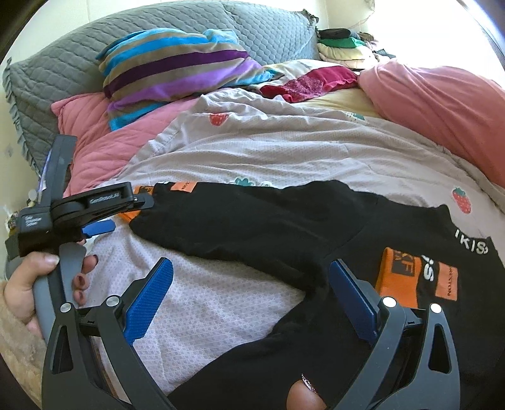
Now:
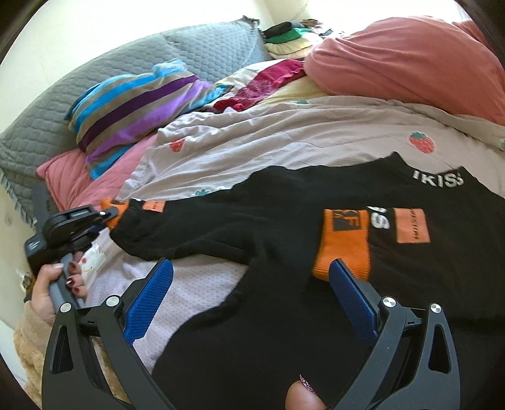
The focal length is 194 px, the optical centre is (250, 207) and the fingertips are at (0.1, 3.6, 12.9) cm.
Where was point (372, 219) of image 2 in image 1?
[424, 269]
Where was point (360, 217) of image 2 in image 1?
[415, 264]
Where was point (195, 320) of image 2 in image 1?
[239, 351]
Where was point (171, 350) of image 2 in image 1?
[200, 379]
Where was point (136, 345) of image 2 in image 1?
[139, 350]
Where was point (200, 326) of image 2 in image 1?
[244, 357]
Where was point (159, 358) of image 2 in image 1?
[181, 385]
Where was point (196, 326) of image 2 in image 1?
[239, 357]
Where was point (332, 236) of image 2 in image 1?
[390, 278]
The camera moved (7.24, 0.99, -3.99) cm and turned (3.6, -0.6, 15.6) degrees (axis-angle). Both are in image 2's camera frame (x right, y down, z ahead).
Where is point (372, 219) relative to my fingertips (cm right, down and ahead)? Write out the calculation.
In image 1: (424, 269)
Lens distortion: too large to triangulate
Estimated depth ≈ 17.2 cm
Right of the camera ≈ 12.6 cm
Down from the camera ≈ 1.2 cm
From the fingertips = (right, down, depth) - fingertips = (12.6, 1.2, 17.2) - (0.1, 3.6, 12.9) = (12.5, -2.4, 4.3) cm
Would the fingertips close on that exact spot? no
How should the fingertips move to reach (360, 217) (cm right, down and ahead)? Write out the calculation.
In image 1: (415, 264)
Lens distortion: too large to triangulate
Estimated depth ≈ 18.0 cm
Right of the camera ≈ 11.5 cm
Down from the camera ≈ 1.1 cm
From the fingertips = (right, down, depth) - fingertips = (11.5, 1.1, 18.0) - (0.1, 3.6, 12.9) = (11.4, -2.5, 5.1) cm
Would the fingertips close on that exact spot? no
